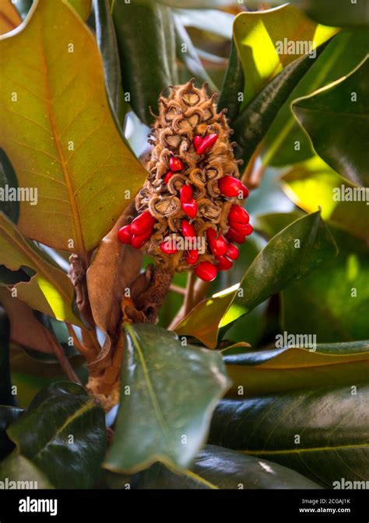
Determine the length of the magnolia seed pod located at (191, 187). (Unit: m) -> Approx. 0.096 m
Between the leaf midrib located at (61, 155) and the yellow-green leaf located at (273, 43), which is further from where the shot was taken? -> The yellow-green leaf
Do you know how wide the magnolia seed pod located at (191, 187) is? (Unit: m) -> Approx. 0.051 m
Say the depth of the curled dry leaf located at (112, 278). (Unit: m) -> Approx. 0.484 m
